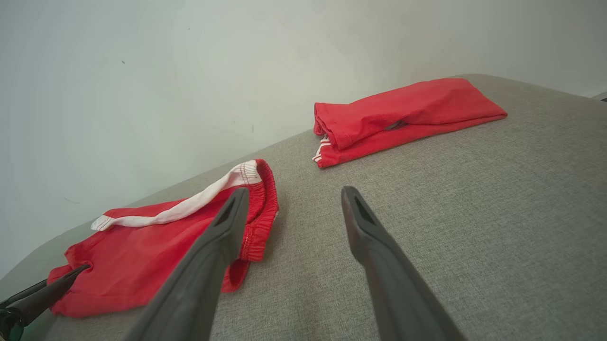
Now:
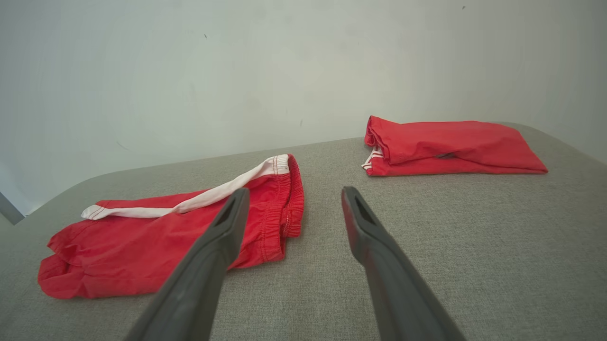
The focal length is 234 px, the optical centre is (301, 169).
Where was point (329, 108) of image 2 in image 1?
[275, 105]
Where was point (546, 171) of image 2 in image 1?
[505, 114]
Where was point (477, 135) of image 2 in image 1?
[424, 94]
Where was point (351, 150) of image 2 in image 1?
[302, 145]
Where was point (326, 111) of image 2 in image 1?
[273, 110]
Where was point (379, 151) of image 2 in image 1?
[327, 139]
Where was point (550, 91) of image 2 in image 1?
[491, 34]
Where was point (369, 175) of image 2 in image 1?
[320, 167]
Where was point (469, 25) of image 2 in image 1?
out of view
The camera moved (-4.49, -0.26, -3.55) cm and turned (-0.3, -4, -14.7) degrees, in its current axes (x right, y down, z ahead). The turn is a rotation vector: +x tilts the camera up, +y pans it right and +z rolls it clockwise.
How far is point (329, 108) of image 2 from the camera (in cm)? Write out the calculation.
Match in image 1: (275, 105)
Lens distortion: small
Without the rotation = (275, 105) rotated by (0.3, 4, 14.7) degrees = (308, 101)
Disparity in x = 308 − 329 = -21 px
Pixels from centre = 308 − 301 = 7 px
Depth = (focal length × move right − pixels from centre × move ahead) / disparity = (234 × (-4.49) − 7 × (-3.55)) / (-21) = (-1050.66 − (-24.85)) / (-21) = -1025.81 / (-21) = 48.8 cm
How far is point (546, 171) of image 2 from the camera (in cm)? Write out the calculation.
Match in image 1: (505, 114)
Lens distortion: too large to triangulate
Depth ≈ 25.4 cm
